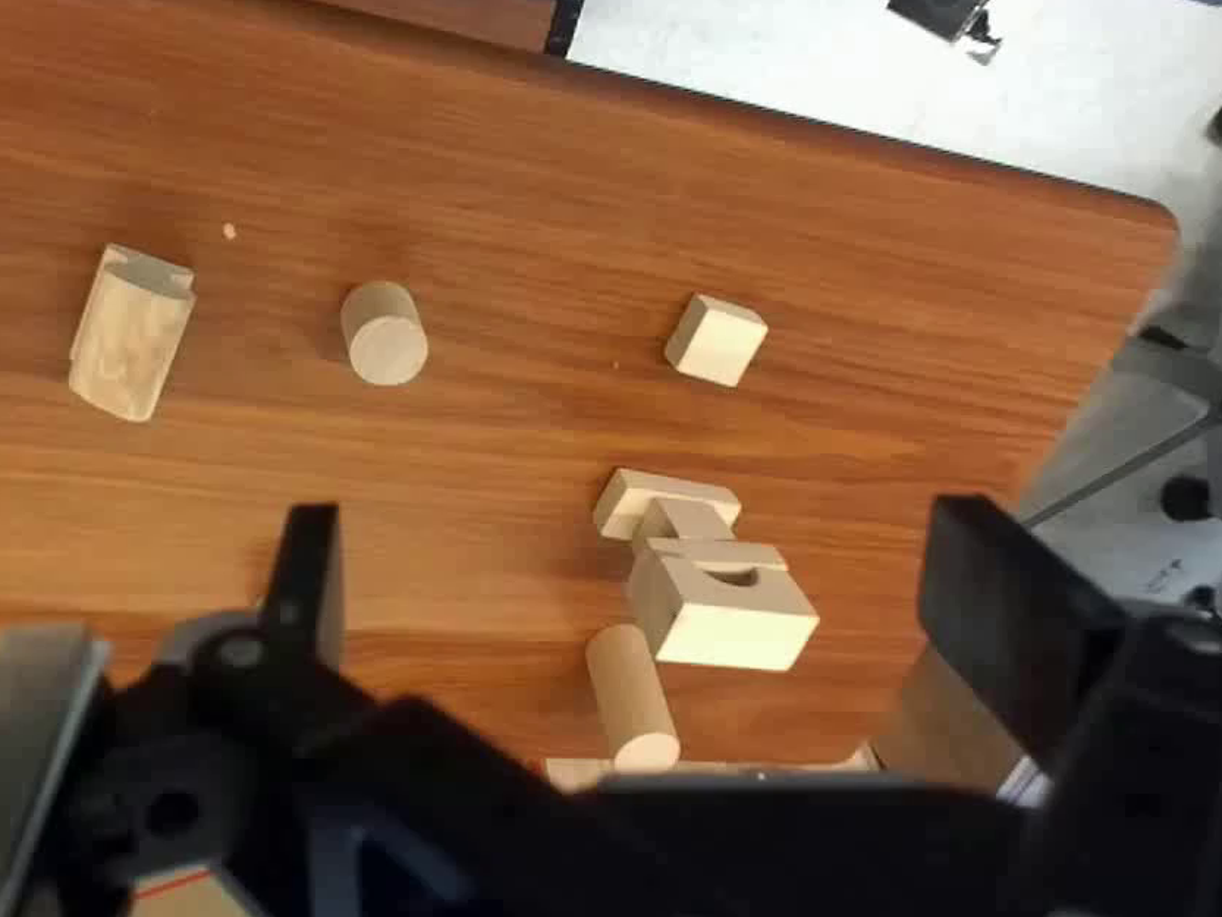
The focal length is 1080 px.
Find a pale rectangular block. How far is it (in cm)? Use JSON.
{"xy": [721, 332], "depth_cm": 42.9}
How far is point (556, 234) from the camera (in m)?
0.408
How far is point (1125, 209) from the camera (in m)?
0.463
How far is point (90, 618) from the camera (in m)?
0.464
